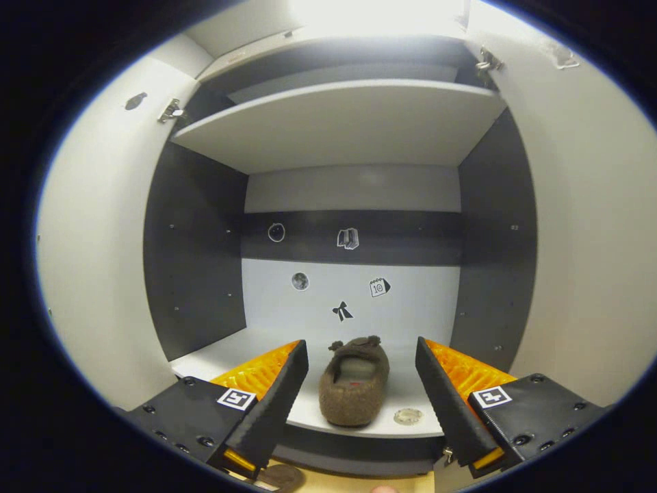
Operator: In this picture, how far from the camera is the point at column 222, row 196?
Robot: roughly 44.5 cm
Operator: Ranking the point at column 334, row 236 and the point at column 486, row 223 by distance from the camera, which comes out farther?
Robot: the point at column 334, row 236
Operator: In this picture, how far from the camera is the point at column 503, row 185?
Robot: roughly 18.7 cm
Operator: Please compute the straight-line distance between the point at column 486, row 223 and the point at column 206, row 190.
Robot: roughly 51.4 cm
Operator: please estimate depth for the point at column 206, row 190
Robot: roughly 39.4 cm
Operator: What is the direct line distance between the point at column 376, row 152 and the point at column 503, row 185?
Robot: roughly 25.3 cm
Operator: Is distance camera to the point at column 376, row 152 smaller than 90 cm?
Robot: yes
